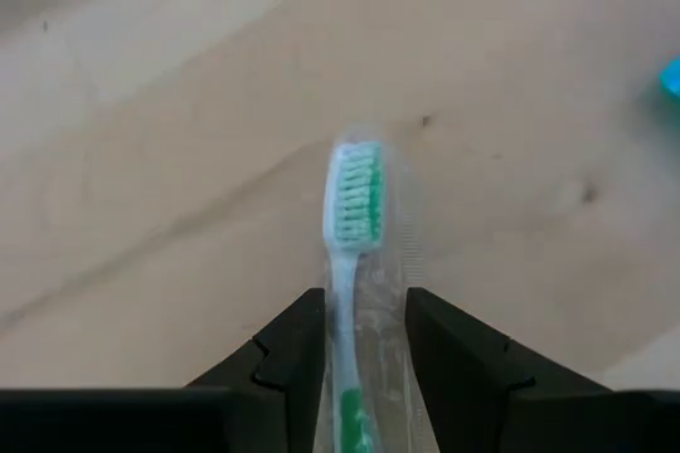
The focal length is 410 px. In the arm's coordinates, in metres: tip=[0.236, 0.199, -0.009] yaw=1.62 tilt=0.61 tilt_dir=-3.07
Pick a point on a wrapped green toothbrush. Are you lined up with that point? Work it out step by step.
Wrapped green toothbrush: pixel (355, 200)
Where the gripper would land, going straight down: (363, 301)
Gap right in the image ≈ -0.002 m
Gap up in the image ≈ 0.025 m
Image right, in the arm's axes = (cos(yaw), sin(yaw)) = (cos(1.62), sin(1.62)) = (-0.049, 0.999)
Image up, in the arm's axes = (-sin(yaw), cos(yaw)) = (-0.999, -0.049)
Move = gap right × image right + gap up × image up = -0.002 × (-0.049, 0.999) + 0.025 × (-0.999, -0.049) = (-0.025, -0.003) m
Target = tip + move = (0.236, 0.199) + (-0.025, -0.003) = (0.211, 0.196) m
Length of the move = √((-0.025)² + (-0.003)²) = 0.025 m
Lined up (within 0.02 m)? 0.025 ≥ 0.02, so no
